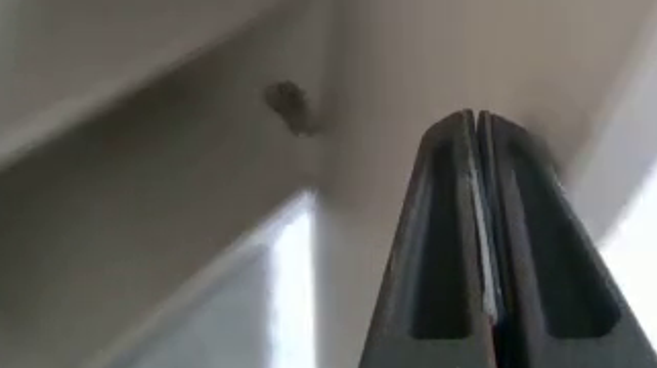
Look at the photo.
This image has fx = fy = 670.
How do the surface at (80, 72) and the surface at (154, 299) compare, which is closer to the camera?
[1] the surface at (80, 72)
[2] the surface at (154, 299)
1
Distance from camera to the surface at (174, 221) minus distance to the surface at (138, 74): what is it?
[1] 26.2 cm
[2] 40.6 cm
1
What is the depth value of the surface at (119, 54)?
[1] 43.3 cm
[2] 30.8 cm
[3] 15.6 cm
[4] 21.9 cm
1
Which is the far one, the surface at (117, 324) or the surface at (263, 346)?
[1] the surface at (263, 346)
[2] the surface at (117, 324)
1
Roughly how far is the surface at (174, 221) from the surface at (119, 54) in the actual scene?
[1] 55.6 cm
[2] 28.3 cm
2
